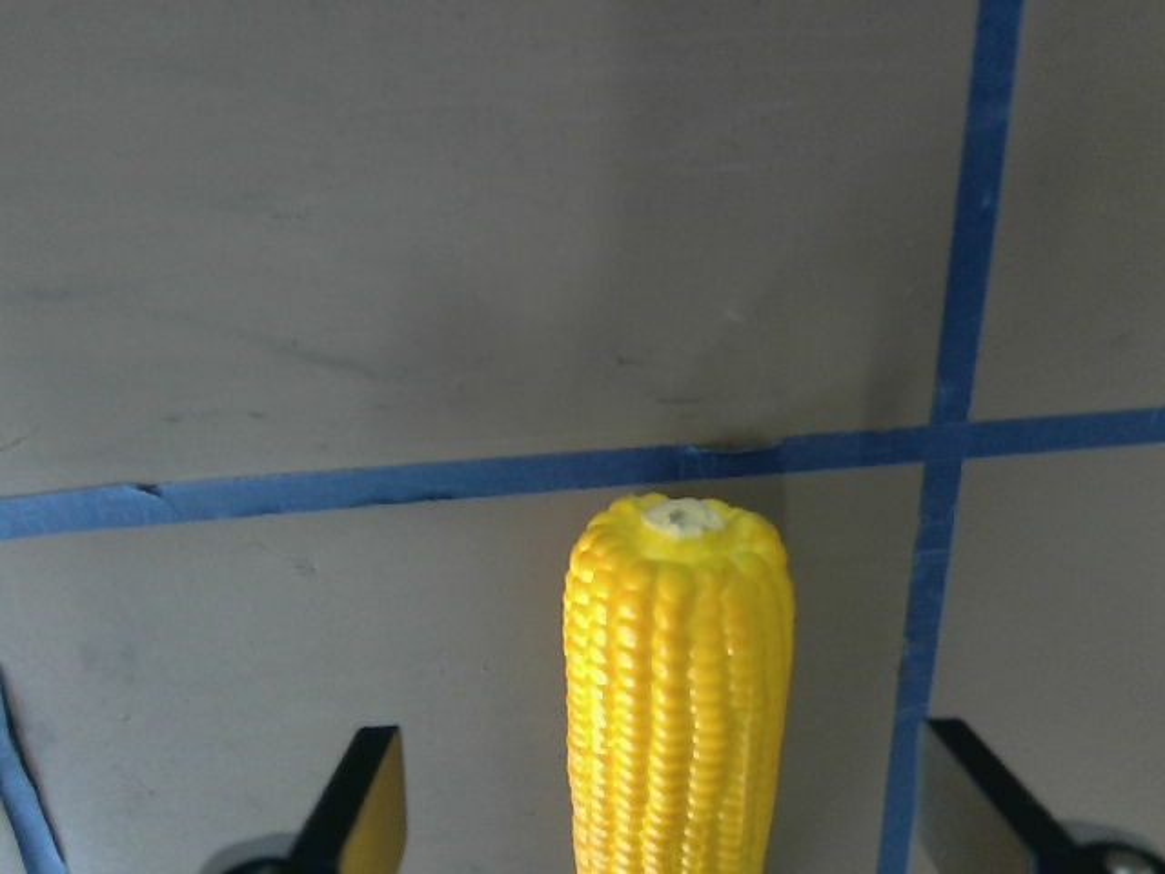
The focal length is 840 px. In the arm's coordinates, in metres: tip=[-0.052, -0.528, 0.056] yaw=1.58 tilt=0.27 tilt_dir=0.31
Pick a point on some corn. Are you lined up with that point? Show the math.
Corn: pixel (678, 692)
Going straight down, the gripper lands at: (643, 700)
Gap right in the image ≈ 0.007 m
Gap up in the image ≈ 0.003 m
Image right, in the arm's axes = (cos(yaw), sin(yaw)) = (cos(1.58), sin(1.58)) = (-0.009, 1.000)
Image up, in the arm's axes = (-sin(yaw), cos(yaw)) = (-1.000, -0.009)
Move = gap right × image right + gap up × image up = 0.007 × (-0.009, 1.000) + 0.003 × (-1.000, -0.009) = (-0.003, 0.007) m
Target = tip + move = (-0.052, -0.528) + (-0.003, 0.007) = (-0.055, -0.521) m
Length of the move = √((-0.003)² + 0.007²) = 0.008 m
Lined up (within 0.02 m)? 0.008 < 0.02, so yes
